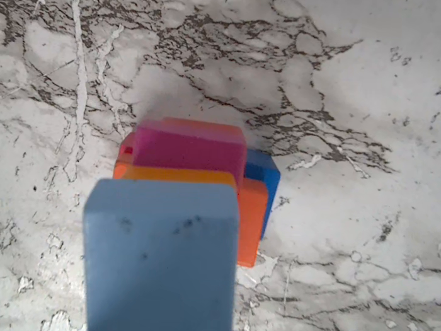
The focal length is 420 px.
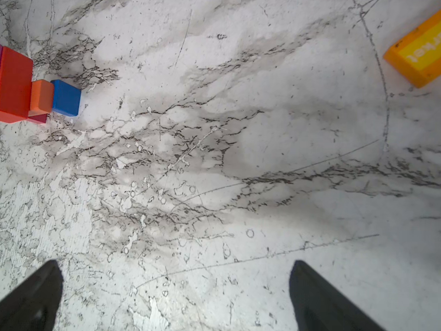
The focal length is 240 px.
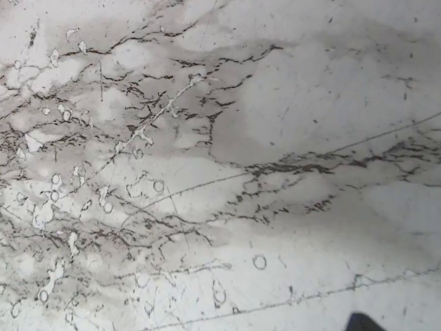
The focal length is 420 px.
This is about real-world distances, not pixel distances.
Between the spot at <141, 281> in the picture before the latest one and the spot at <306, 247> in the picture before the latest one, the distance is 0.134 m.
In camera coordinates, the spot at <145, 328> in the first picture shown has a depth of 0.084 m.
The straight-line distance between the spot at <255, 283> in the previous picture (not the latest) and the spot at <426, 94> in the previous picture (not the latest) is 0.156 m.
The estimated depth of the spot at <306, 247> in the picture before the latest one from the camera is 0.175 m.
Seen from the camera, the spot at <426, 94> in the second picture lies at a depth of 0.166 m.
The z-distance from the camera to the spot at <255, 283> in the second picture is 0.181 m.
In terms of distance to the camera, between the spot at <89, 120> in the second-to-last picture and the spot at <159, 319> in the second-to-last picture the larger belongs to the spot at <89, 120> in the second-to-last picture.
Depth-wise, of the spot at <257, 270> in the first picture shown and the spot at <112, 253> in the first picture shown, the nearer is the spot at <112, 253> in the first picture shown.
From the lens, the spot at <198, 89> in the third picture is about 0.193 m away.
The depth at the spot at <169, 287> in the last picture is 0.194 m.
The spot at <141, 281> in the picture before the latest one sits 0.202 m from the camera.
